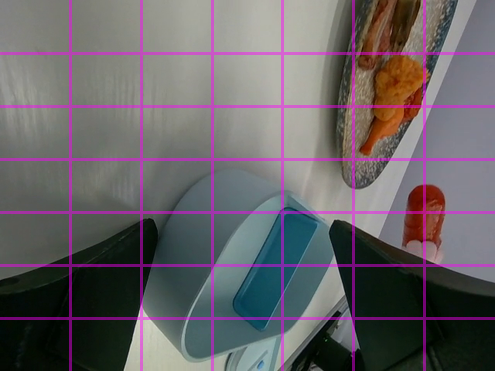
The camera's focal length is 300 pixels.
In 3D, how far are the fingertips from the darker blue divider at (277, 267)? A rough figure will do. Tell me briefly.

The darker blue divider at (277, 267) is 10 cm away.

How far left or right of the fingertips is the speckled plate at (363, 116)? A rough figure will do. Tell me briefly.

For the speckled plate at (363, 116): 12 cm to the right.

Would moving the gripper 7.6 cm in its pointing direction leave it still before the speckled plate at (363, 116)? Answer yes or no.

yes

